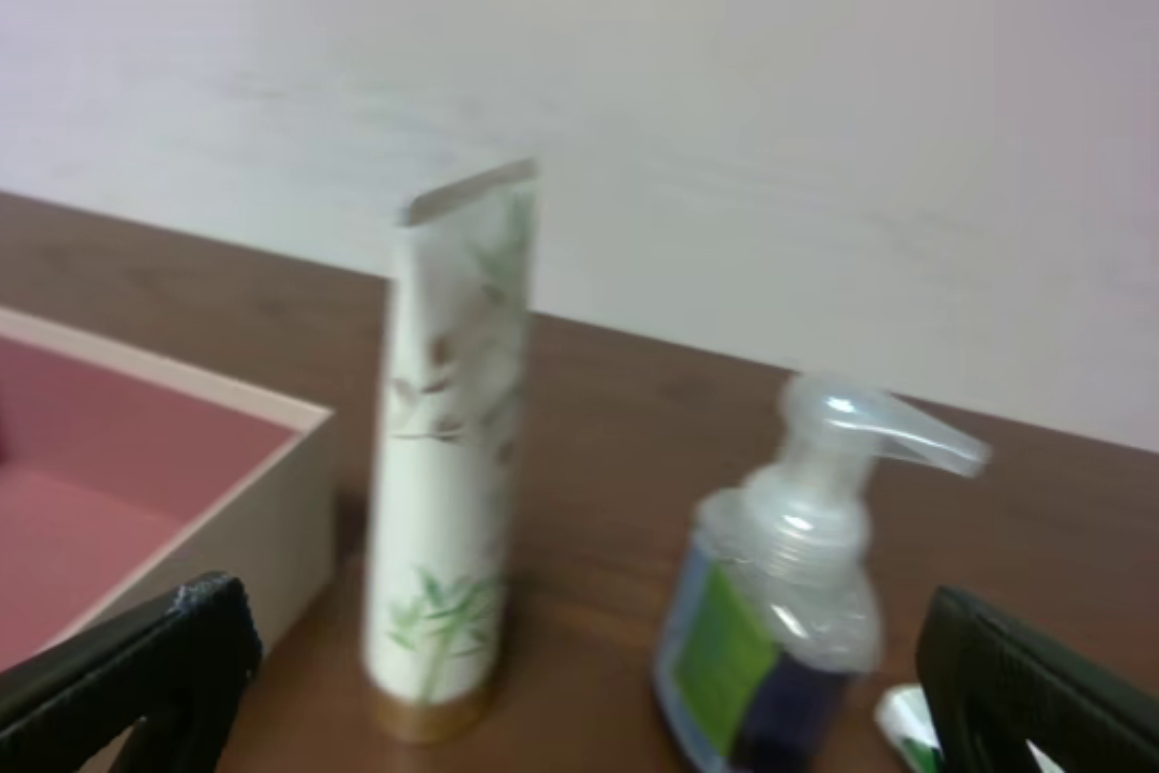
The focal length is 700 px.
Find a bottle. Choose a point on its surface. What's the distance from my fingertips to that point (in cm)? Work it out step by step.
Where the fingertips would meet: at (573, 639), depth ≈ 9.5 cm
Bottle: at (769, 643), depth ≈ 21.7 cm
Forward = object depth - fingertip depth = 21.7 - 9.5 = 12.2 cm
Right of the fingertips ≈ 6.1 cm
Down from the fingertips ≈ 4.6 cm
Total distance = sqrt(forward^2 + right^2 + down^2) = sqrt(12.2^2 + 6.1^2 + 4.6^2) = 14.4 cm
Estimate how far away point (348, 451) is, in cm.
40.9
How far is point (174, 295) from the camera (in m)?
0.543
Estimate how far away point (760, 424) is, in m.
0.518
